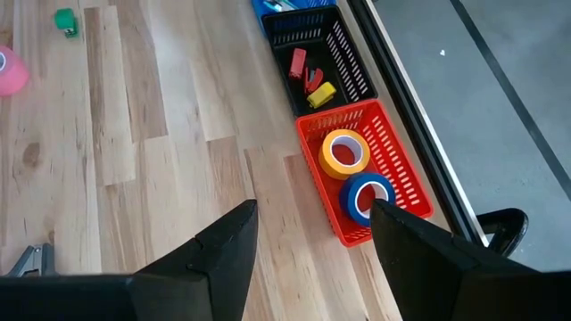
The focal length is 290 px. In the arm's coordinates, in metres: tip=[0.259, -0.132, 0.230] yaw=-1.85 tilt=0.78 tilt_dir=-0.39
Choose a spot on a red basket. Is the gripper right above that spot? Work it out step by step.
Red basket: at (403, 179)
Spot straight below the gripper: (275, 260)
Offset right in the image ≈ 0.150 m
Offset up in the image ≈ 0.091 m
Image right, in the arm's axes = (cos(yaw), sin(yaw)) = (cos(-1.85), sin(-1.85)) = (-0.276, -0.961)
Image up, in the arm's axes = (-sin(yaw), cos(yaw)) = (0.961, -0.276)
Move = offset right × image right + offset up × image up = 0.150 × (-0.276, -0.961) + 0.091 × (0.961, -0.276) = (0.046, -0.169) m
Target = tip + move = (0.259, -0.132) + (0.046, -0.169) = (0.305, -0.301) m
Length of the move = √(0.046² + (-0.169)²) = 0.175 m
Lined up (within 0.02 m)? 0.175 ≥ 0.02, so no
